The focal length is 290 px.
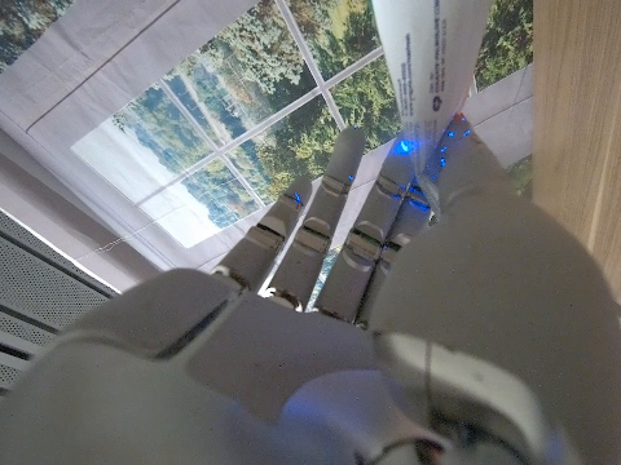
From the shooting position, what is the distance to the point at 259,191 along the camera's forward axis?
0.539m

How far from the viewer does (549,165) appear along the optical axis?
422mm

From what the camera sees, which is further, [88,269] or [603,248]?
[88,269]

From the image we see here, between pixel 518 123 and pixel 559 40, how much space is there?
0.458 ft

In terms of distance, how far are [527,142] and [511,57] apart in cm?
14.4

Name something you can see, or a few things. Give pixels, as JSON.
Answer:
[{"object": "toothpaste tube", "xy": [428, 58]}]

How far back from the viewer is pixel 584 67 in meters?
0.285

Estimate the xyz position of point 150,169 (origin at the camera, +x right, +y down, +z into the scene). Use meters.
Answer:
(-0.261, -0.095, 0.529)

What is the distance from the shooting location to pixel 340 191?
0.135 metres

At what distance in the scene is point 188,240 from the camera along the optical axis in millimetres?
620

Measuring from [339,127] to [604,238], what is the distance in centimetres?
39.6

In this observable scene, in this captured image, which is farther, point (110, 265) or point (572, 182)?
point (110, 265)

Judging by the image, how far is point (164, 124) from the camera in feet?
1.573

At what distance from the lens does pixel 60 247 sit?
0.614 meters

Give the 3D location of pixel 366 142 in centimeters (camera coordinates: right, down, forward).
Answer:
(9.4, -13.5, 46.9)

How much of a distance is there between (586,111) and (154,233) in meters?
0.704

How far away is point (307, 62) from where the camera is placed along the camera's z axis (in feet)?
1.341

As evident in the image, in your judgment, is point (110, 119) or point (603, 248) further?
point (110, 119)
